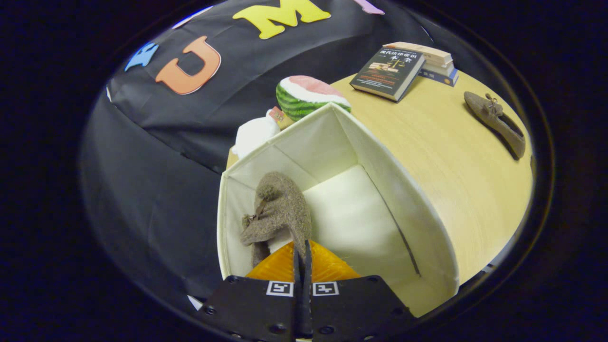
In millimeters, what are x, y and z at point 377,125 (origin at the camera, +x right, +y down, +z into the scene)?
(168, -135, 329)

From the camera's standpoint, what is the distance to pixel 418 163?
23.7 centimetres

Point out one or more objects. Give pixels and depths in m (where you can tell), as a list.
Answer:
- light wooden table (456, 166)
- brown shoe (278, 209)
- open white storage box (418, 223)
- dark-covered book (387, 71): 0.304 m

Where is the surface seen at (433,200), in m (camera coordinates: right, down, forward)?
(0.215, 0.053, 0.191)

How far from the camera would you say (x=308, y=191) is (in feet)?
0.96

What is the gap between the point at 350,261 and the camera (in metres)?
0.20

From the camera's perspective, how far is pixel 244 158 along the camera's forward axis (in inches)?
7.88

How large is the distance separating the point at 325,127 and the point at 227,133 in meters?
0.65

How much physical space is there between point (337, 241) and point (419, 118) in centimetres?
35.9

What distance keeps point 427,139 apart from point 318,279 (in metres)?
0.34

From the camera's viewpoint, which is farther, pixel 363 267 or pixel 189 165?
pixel 189 165

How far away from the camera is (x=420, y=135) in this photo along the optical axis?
25.6cm

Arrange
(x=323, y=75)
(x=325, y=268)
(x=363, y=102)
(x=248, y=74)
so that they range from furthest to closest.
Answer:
(x=323, y=75) > (x=248, y=74) > (x=363, y=102) > (x=325, y=268)

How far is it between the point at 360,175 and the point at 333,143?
8.7 centimetres

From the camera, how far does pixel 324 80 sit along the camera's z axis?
56.5 centimetres

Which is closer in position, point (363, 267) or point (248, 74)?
point (363, 267)

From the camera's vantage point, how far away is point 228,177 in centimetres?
21.6

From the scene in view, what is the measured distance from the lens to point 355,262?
7.57 inches
